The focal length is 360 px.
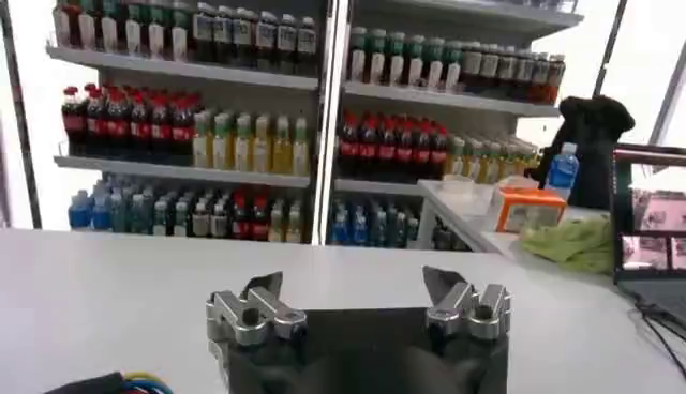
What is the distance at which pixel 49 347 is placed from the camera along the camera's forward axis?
337mm

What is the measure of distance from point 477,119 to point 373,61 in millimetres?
682

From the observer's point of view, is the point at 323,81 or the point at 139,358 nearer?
the point at 139,358

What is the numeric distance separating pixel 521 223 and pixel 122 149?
131.4 centimetres

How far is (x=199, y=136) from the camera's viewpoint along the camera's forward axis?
126.9 cm

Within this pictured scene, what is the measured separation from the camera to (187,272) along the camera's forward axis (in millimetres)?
493

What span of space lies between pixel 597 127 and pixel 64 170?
2.422 metres

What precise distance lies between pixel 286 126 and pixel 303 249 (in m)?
0.799

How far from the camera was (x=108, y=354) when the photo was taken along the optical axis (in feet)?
1.106

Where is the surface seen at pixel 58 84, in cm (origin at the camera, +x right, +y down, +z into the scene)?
(-141.6, -58.5, 171.8)

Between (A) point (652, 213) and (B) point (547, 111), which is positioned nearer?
(A) point (652, 213)

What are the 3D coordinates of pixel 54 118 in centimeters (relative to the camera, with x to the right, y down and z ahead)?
(-147.6, -42.9, 176.5)

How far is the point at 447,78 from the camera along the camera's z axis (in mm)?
1326

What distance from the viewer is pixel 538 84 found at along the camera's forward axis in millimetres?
1374

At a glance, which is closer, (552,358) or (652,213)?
(552,358)

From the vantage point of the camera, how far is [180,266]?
0.506 metres

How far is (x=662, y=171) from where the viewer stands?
646mm

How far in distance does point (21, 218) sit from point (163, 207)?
4.019 ft

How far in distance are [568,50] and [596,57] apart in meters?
0.177

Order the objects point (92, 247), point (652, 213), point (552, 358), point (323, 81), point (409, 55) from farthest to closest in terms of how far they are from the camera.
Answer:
point (409, 55), point (323, 81), point (652, 213), point (92, 247), point (552, 358)

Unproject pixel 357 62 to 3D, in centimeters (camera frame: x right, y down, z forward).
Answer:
(3.6, -50.1, 125.8)

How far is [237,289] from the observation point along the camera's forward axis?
0.469 m

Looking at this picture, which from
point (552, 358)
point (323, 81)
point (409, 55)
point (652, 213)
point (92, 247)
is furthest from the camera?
point (409, 55)
